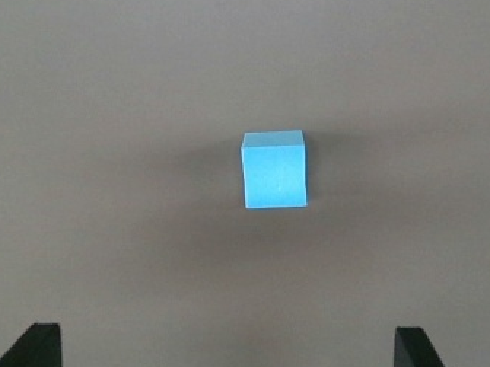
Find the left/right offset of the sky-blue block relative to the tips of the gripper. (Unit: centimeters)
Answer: right: 1.6 centimeters
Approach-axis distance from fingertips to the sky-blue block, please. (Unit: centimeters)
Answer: 36.2 centimeters
